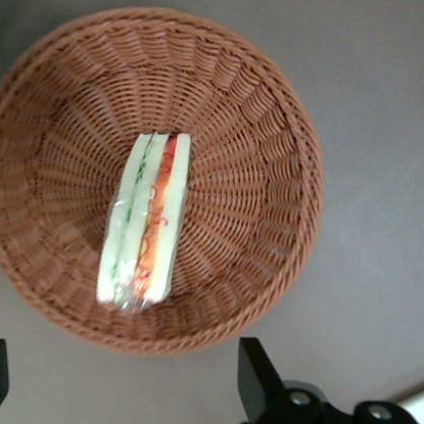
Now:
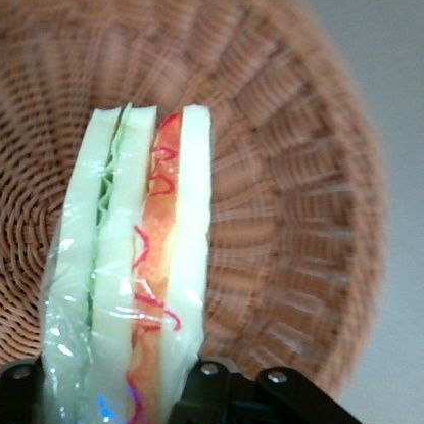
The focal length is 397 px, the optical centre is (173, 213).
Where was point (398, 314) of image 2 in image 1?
[346, 240]
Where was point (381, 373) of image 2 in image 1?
[336, 278]
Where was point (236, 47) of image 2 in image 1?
[238, 80]
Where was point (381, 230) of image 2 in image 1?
[318, 182]
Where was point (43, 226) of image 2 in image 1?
hidden
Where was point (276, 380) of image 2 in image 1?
on the gripper
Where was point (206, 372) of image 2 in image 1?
on the gripper
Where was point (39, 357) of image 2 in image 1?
on the gripper
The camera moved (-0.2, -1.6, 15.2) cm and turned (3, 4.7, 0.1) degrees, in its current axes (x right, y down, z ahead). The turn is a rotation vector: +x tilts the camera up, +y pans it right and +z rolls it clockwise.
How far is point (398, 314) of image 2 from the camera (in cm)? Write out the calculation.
In image 1: (346, 240)
Lens distortion: small
Corrected for the turn = (346, 240) rotated by (-3, -4.7, -0.1) degrees = (309, 260)
Disparity in x = 309 − 398 = -89 px
Pixels from centre = 309 − 173 = 136 px
Depth = (focal length × move right − pixels from centre × move ahead) / disparity = (397 × (-0.2) − 136 × 15.2) / (-89) = (-79.4 − 2067.2) / (-89) = -2146.6 / (-89) = 24.1 cm
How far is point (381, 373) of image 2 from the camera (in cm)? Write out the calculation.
In image 1: (336, 278)
Lens distortion: small
Corrected for the turn = (336, 278) rotated by (-3, -4.7, -0.1) degrees = (301, 297)
Disparity in x = 301 − 381 = -80 px
Pixels from centre = 301 − 173 = 128 px
Depth = (focal length × move right − pixels from centre × move ahead) / disparity = (397 × (-0.2) − 128 × 15.2) / (-80) = (-79.4 − 1945.6) / (-80) = -2025 / (-80) = 25.3 cm
